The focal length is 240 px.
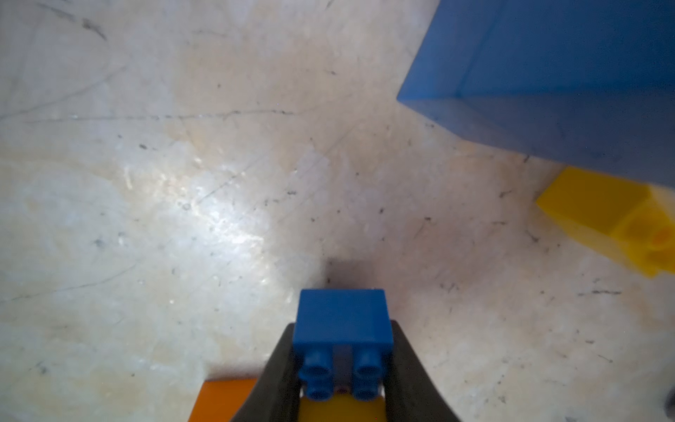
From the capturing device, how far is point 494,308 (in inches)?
4.85

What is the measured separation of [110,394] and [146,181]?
0.353ft

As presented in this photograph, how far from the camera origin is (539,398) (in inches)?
6.14

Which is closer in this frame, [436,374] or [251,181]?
[251,181]

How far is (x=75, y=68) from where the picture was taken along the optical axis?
70mm

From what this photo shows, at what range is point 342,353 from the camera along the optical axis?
7.7cm

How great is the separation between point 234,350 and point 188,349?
0.021 metres

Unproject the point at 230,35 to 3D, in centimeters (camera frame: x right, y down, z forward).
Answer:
(-3.3, -4.9, 7.2)

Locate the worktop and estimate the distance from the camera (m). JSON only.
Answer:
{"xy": [225, 233], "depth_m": 0.093}

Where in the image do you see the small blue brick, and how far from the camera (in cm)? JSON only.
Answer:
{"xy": [341, 317], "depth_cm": 8.2}

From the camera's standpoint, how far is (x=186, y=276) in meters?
0.098

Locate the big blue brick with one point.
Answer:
(547, 72)

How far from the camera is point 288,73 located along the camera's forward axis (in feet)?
0.252

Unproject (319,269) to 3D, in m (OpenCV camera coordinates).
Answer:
(-0.009, 0.025, 0.103)

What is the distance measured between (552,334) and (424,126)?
0.140 meters

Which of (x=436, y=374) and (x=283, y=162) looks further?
(x=436, y=374)

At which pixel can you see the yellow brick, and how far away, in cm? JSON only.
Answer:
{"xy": [602, 211], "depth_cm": 8.0}

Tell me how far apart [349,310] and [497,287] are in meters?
0.083

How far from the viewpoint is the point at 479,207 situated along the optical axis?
0.102 metres

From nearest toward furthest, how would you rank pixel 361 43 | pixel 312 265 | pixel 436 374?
pixel 361 43
pixel 312 265
pixel 436 374

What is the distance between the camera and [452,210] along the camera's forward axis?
0.100 meters
